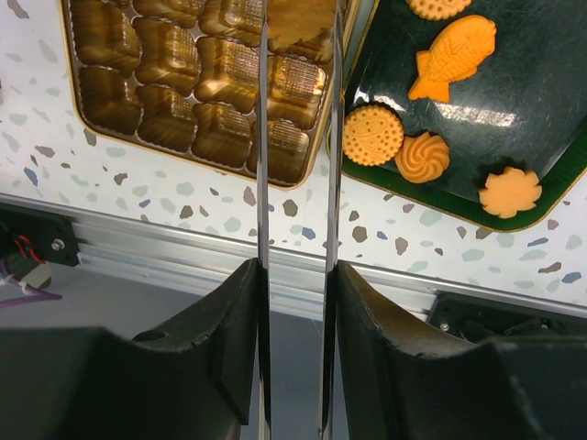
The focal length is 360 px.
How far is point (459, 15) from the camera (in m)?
0.23
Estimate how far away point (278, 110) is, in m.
0.26
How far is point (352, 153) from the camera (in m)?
0.29
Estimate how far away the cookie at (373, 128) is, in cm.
28.2
